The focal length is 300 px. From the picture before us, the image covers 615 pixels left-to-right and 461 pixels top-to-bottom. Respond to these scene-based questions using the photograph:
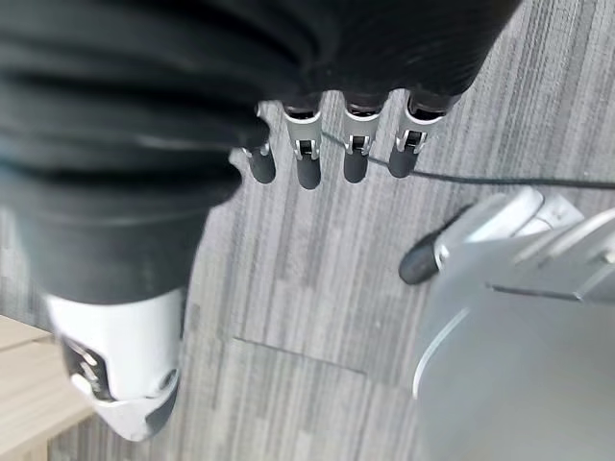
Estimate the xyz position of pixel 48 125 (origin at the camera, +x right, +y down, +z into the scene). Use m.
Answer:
(-0.034, -0.017, 0.042)

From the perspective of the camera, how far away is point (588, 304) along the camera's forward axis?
0.564 ft

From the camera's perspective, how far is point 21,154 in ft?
0.145

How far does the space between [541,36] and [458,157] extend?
23.4 centimetres

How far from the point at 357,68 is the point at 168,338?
8.2 cm

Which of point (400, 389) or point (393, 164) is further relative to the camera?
point (400, 389)

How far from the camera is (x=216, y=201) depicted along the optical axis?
2.49 inches

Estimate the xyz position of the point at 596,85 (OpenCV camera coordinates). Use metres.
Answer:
(0.507, -0.267, 0.490)

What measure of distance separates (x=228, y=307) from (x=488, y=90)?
0.657 meters

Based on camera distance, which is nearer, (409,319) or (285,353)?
(409,319)

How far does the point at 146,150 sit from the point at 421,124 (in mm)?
120

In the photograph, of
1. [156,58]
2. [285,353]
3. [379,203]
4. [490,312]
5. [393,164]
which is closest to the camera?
[156,58]

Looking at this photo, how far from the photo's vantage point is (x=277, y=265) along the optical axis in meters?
0.645

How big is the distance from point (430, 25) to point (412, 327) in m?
0.603

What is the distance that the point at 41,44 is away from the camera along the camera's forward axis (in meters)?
0.038

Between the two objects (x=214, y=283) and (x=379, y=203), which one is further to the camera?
(x=214, y=283)

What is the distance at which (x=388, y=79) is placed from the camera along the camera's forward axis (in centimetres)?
8.4

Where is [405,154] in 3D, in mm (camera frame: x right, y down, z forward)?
(59, -48, 158)

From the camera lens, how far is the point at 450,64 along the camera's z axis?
3.17 inches

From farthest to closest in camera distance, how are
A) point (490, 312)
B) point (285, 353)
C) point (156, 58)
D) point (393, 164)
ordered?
1. point (285, 353)
2. point (490, 312)
3. point (393, 164)
4. point (156, 58)

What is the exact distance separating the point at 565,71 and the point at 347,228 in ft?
1.464

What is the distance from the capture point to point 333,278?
0.618 metres

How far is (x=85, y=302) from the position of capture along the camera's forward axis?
0.057 metres
